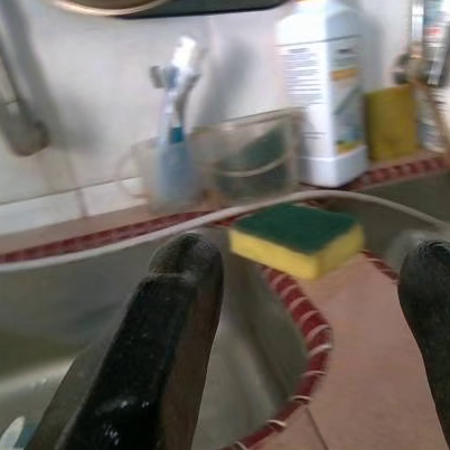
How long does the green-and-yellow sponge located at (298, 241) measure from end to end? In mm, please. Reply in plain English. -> Somewhere around 111 millimetres.
